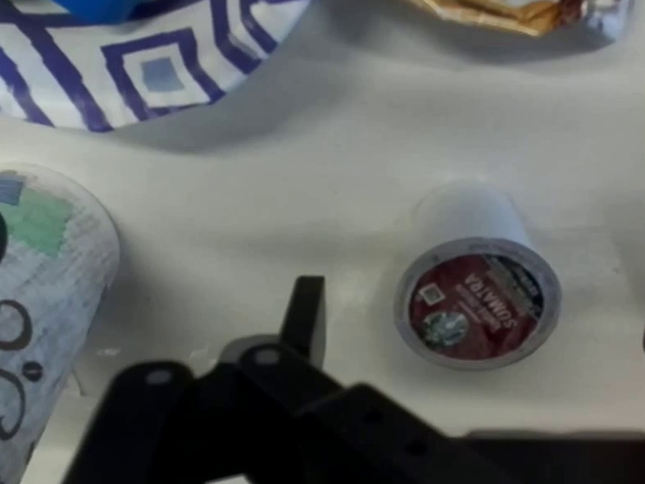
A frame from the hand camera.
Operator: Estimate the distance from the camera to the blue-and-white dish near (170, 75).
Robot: That's 157 mm.
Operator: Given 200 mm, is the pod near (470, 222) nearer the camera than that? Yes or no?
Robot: yes
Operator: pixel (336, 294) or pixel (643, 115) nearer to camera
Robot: Pixel (643, 115) is nearer the lens.
